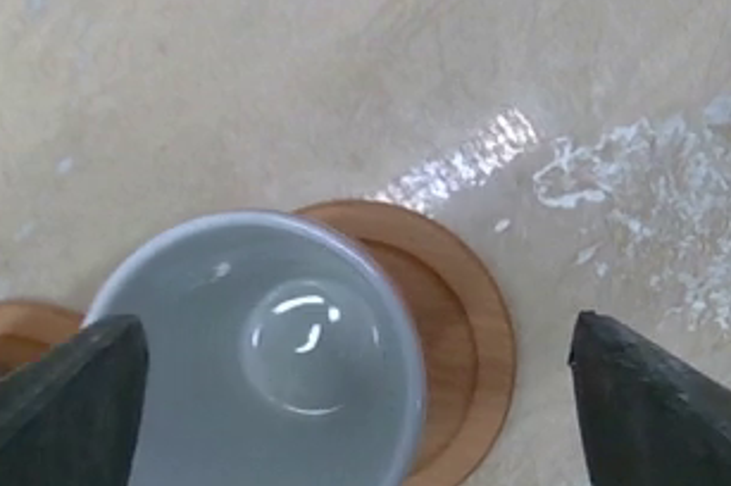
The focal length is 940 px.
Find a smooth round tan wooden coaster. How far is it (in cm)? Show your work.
Position in the image: (453, 298)
Edges: (387, 204), (463, 477)
Size in the image = sqrt((463 - 387)^2 + (477 - 204)^2) = 283 px
Actual size ≈ 7.8 cm
Distance from the camera = focal length * actual size / size in the image = 940 * 7.8 / 283 = 25.9 cm
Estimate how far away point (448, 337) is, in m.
0.261
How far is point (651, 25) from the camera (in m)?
0.264
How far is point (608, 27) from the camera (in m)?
0.265
